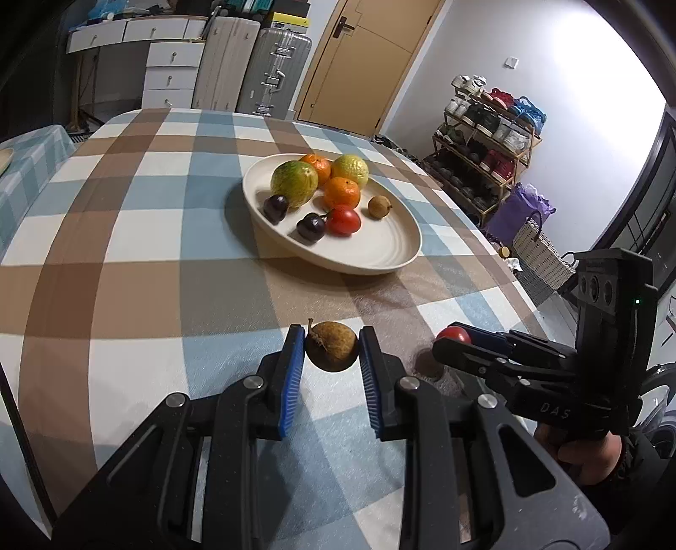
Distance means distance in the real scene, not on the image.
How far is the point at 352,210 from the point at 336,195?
0.03m

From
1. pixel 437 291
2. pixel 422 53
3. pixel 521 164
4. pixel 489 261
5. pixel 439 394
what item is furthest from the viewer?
pixel 422 53

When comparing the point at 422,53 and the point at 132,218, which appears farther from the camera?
the point at 422,53

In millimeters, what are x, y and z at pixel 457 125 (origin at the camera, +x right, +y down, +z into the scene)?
(922, -1023, 1548)

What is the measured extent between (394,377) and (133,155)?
358 mm

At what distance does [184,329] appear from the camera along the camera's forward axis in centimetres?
14.0

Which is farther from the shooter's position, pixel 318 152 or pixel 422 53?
pixel 422 53

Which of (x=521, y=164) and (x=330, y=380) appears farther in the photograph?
(x=521, y=164)

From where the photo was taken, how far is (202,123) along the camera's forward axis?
14.04 inches

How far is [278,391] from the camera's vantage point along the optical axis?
0.246ft

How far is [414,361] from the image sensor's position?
0.615 feet

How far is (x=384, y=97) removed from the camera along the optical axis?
2150 mm

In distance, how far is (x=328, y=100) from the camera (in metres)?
2.02

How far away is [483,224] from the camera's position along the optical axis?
4.782ft

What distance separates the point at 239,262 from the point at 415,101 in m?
2.59

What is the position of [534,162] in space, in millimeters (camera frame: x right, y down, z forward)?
(1344, -678, 1229)

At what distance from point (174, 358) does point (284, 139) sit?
39.1 centimetres

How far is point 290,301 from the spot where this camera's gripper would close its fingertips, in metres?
0.06

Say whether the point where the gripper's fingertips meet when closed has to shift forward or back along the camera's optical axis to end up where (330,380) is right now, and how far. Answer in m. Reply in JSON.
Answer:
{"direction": "forward", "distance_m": 0.024}

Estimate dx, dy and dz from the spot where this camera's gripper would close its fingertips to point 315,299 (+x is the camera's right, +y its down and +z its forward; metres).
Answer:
(-0.012, -0.009, 0.066)

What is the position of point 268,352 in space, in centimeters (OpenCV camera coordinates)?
(-3.9, 5.4, 15.3)

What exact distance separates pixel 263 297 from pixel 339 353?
8.7cm

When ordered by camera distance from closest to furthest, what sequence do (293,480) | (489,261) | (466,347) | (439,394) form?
(439,394), (293,480), (466,347), (489,261)

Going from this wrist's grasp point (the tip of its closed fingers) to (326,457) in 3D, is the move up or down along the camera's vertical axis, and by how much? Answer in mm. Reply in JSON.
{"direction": "down", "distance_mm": 73}

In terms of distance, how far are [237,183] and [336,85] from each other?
2.24 m

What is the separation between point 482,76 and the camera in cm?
139.8

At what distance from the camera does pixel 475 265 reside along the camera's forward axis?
1.126ft
